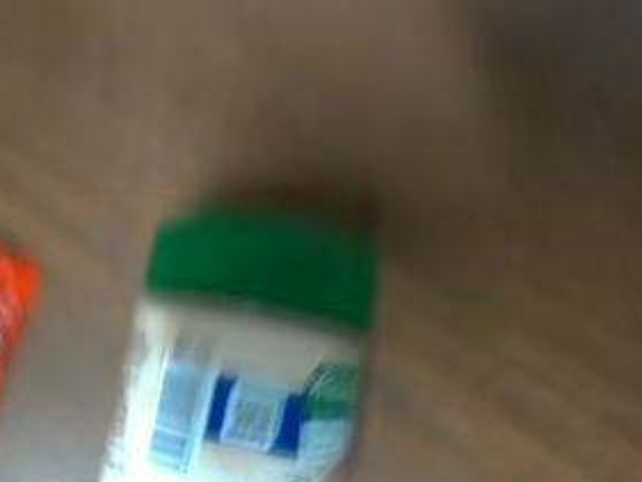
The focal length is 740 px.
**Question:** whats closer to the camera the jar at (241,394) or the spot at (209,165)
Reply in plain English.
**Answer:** Pretty sure it's the jar at (241,394).

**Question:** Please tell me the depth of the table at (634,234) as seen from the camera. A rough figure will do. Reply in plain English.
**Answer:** That's 27 cm.

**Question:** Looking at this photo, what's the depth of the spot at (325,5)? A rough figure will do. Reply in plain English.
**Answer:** 28 cm.

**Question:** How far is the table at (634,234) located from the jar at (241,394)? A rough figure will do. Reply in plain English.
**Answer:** Estimated: 16 cm.

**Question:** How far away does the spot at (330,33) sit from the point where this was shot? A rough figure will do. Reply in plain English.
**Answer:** Estimated at 27 cm.

